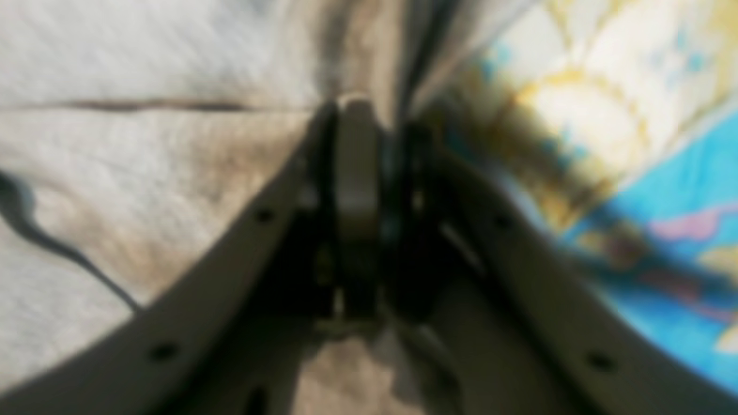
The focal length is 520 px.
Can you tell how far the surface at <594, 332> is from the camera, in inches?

2.5 inches

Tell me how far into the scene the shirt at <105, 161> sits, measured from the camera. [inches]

5.9 inches

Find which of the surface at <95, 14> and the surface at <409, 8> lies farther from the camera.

the surface at <95, 14>

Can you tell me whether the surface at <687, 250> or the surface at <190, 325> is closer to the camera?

the surface at <190, 325>

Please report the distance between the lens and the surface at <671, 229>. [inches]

4.7 inches

